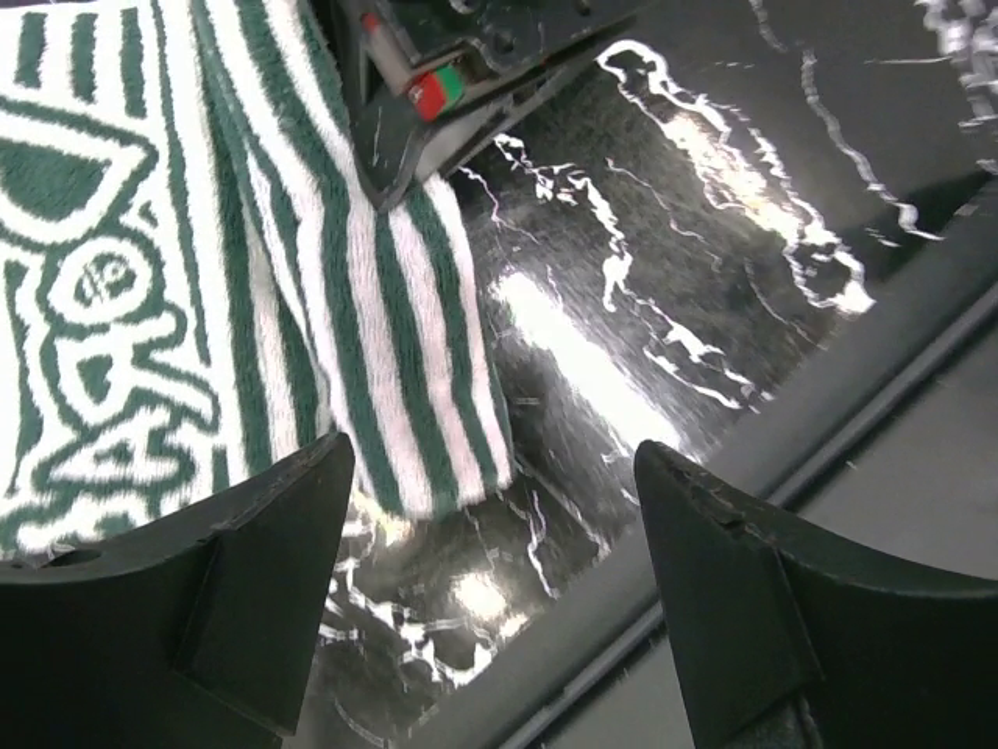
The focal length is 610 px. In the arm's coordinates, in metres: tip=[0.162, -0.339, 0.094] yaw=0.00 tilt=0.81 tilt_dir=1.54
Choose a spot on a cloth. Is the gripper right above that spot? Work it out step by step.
Cloth: at (212, 308)
Spot straight below the gripper: (487, 423)
Error right in the picture ≈ -0.096 m
Error up in the picture ≈ 0.039 m
Picture right, in the arm's axes = (cos(yaw), sin(yaw)) = (cos(0.00), sin(0.00)) = (1.000, 0.000)
Picture up, in the arm's axes = (-sin(yaw), cos(yaw)) = (0.000, 1.000)
Move = error right × picture right + error up × picture up = -0.096 × (1.000, 0.000) + 0.039 × (0.000, 1.000) = (-0.096, 0.039) m
New position = tip + move = (0.162, -0.339) + (-0.096, 0.039) = (0.066, -0.300) m
Length of the move = √((-0.096)² + 0.039²) = 0.104 m
Lined up (within 0.02 m)? 0.104 ≥ 0.02, so no
